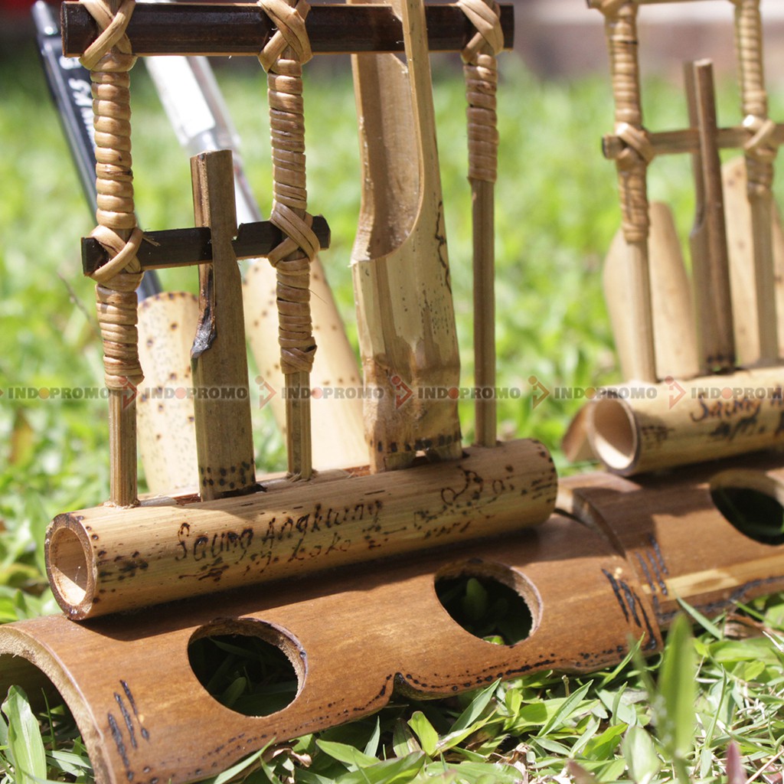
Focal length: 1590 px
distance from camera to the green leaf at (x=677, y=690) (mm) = 307
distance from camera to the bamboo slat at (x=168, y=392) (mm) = 428
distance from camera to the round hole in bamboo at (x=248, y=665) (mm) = 396
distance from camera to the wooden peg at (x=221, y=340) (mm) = 369
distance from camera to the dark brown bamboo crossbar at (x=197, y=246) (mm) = 363
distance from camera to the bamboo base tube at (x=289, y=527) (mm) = 373
